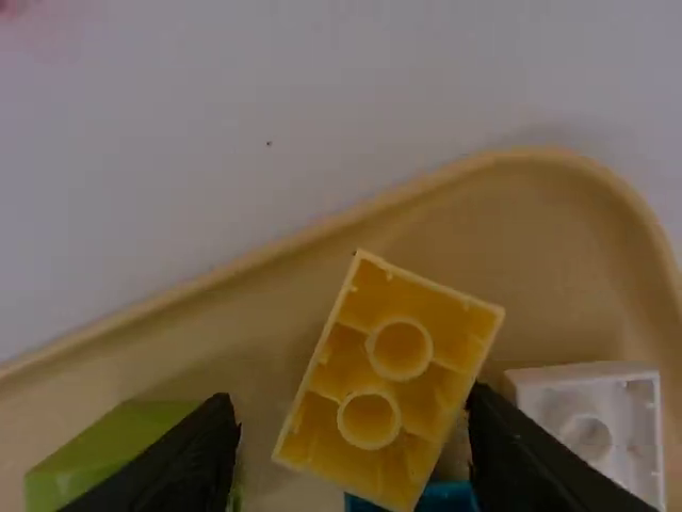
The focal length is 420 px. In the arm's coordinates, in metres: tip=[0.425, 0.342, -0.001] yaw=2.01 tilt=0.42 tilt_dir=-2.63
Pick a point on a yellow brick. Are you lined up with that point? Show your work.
Yellow brick: pixel (390, 378)
Where the gripper would land: (352, 411)
Error right in the image ~ 0.007 m
Error up in the image ~ 0.013 m
Image right, in the arm's axes = (cos(yaw), sin(yaw)) = (cos(2.01), sin(2.01)) = (-0.425, 0.905)
Image up, in the arm's axes = (-sin(yaw), cos(yaw)) = (-0.905, -0.425)
Move = error right * image right + error up * image up = 0.007 * (-0.425, 0.905) + 0.013 * (-0.905, -0.425) = (-0.015, 0.001) m
Goal = tip + move = (0.425, 0.342) + (-0.015, 0.001) = (0.410, 0.343) m
Distance to move = sqrt((-0.015)**2 + 0.001**2) = 0.015 m
Lined up (within 0.02 m)? 0.015 < 0.02, so yes
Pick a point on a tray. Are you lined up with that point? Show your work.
Tray: pixel (533, 160)
Where the gripper would land: (352, 411)
Error right in the image ~ 0.044 m
Error up in the image ~ 0.058 m
Image right, in the arm's axes = (cos(yaw), sin(yaw)) = (cos(2.01), sin(2.01)) = (-0.425, 0.905)
Image up, in the arm's axes = (-sin(yaw), cos(yaw)) = (-0.905, -0.425)
Move = error right * image right + error up * image up = 0.044 * (-0.425, 0.905) + 0.058 * (-0.905, -0.425) = (-0.071, 0.015) m
Goal = tip + move = (0.425, 0.342) + (-0.071, 0.015) = (0.354, 0.357) m
Distance to move = sqrt((-0.071)**2 + 0.015**2) = 0.073 m
Lined up (within 0.02 m)? 0.073 >= 0.02, so no
